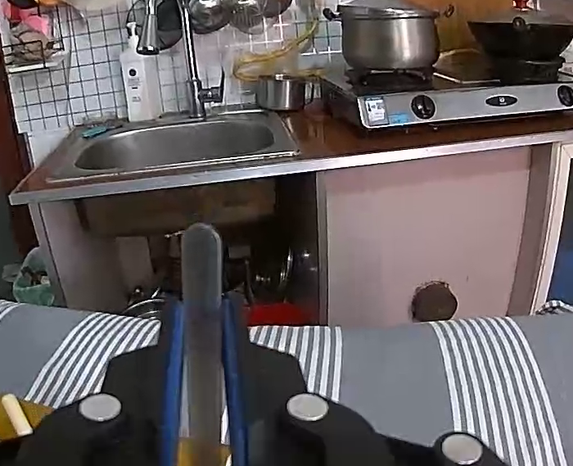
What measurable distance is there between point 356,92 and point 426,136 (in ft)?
0.59

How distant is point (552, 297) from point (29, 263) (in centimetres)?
153.8

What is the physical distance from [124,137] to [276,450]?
125.6 centimetres

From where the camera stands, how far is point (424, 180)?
1.08 metres

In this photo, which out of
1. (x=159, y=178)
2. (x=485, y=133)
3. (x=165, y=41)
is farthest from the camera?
(x=165, y=41)

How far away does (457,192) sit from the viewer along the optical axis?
112.2 cm

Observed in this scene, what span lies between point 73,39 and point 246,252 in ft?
2.73

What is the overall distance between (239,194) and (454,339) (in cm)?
69.5

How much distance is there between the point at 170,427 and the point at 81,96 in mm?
1502

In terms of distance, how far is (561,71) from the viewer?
124.1cm

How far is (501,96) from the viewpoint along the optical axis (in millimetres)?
1070

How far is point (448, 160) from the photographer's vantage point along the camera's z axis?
107.6 centimetres

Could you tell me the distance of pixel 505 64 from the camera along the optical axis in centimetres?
119.9

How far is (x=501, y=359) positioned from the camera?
0.42 m

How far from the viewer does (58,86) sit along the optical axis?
136.5cm

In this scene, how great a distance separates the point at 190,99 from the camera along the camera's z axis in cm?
138.3

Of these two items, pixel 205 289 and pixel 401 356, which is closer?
pixel 205 289

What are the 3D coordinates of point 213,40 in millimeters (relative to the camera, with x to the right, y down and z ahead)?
(-197, -542, 1340)

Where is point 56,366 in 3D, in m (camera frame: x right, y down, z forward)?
(-0.212, 0.132, 0.433)

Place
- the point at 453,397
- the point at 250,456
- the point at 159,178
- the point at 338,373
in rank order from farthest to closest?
the point at 159,178
the point at 338,373
the point at 453,397
the point at 250,456

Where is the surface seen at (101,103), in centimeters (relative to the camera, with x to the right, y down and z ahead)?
(-55.4, -38.8, 141.0)

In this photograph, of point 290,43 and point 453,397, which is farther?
point 290,43

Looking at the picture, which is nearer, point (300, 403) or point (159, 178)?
point (300, 403)
